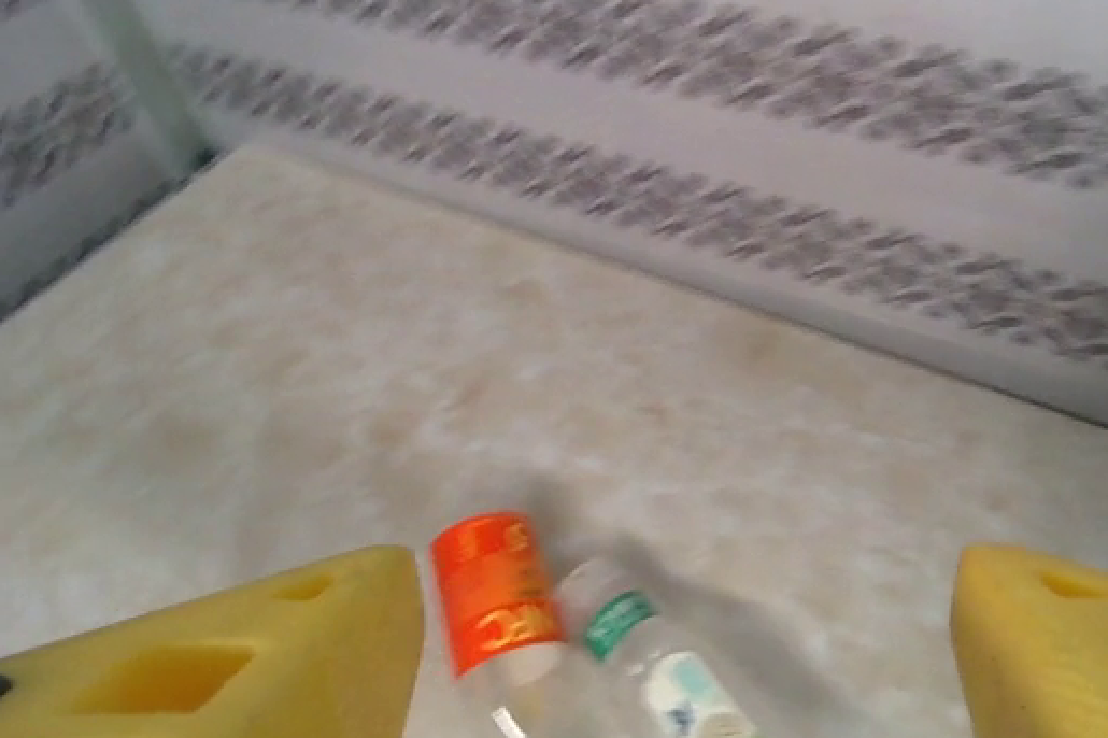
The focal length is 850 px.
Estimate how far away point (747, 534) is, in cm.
51.4
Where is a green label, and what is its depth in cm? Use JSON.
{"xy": [627, 607], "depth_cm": 44.0}
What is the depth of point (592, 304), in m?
0.65
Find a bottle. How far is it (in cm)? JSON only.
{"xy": [689, 704], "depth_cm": 39.3}
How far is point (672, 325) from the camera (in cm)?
63.3
